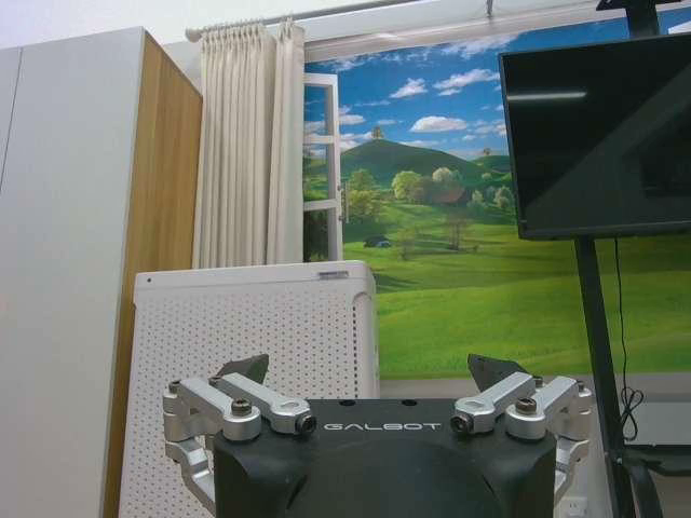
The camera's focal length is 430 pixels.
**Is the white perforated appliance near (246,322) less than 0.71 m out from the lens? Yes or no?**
no

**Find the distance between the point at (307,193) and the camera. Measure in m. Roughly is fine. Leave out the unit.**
1.56

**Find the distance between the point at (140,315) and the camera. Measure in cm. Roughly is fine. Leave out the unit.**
100

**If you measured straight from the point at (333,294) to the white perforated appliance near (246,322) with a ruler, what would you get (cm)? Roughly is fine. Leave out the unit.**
20

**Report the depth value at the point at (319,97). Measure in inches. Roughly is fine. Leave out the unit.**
64

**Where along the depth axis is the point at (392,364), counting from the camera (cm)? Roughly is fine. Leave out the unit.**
139

